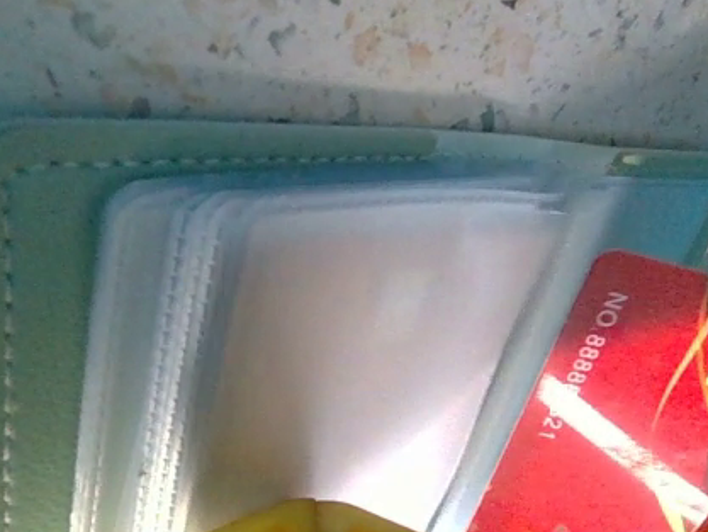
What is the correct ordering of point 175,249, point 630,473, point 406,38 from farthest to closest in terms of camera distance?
1. point 630,473
2. point 406,38
3. point 175,249

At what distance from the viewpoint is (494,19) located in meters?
0.09

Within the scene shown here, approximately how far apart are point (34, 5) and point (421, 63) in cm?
4.7

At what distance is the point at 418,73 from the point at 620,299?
0.05 metres

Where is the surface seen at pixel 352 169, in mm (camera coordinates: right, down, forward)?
(0, -11, 78)

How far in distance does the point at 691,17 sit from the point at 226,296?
10.4 cm

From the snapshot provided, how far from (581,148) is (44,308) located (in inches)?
3.34

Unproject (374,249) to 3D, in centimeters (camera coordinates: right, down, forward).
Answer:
(0.2, -0.2, 7.7)

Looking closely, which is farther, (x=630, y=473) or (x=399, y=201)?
(x=630, y=473)

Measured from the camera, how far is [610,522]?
0.384 ft

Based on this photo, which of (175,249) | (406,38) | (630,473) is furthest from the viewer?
(630,473)

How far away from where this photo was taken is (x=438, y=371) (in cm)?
9.8

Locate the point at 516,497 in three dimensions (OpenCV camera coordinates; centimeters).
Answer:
(2.9, 4.2, 12.0)

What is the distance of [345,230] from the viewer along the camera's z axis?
0.239 feet

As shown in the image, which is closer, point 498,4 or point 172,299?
point 172,299

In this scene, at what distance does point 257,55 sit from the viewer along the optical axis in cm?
6.9

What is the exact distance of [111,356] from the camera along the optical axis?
0.07m

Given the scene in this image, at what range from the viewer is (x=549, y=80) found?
0.341 feet

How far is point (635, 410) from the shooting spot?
4.33 inches

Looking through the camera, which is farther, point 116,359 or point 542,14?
point 542,14

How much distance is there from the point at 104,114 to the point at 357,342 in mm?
40

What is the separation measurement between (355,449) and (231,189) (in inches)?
1.82

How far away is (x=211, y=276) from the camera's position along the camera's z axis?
0.06 metres
